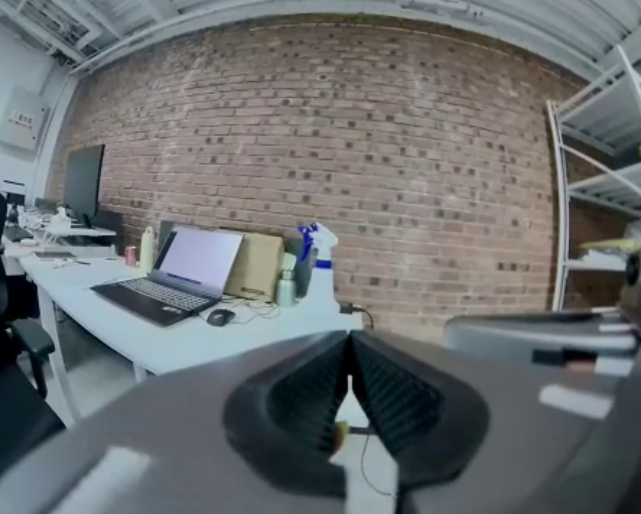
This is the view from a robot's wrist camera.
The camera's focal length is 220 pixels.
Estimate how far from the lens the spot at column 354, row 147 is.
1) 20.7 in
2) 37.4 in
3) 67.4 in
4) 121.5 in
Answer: 2
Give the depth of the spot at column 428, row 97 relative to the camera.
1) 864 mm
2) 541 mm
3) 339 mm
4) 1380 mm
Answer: 1
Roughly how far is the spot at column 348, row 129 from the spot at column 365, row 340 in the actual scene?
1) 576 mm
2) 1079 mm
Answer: 2
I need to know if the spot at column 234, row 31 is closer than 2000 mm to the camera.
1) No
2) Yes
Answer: 2
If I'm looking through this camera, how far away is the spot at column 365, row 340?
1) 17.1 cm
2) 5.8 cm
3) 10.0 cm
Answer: 3
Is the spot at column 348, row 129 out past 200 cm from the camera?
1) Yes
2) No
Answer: 2
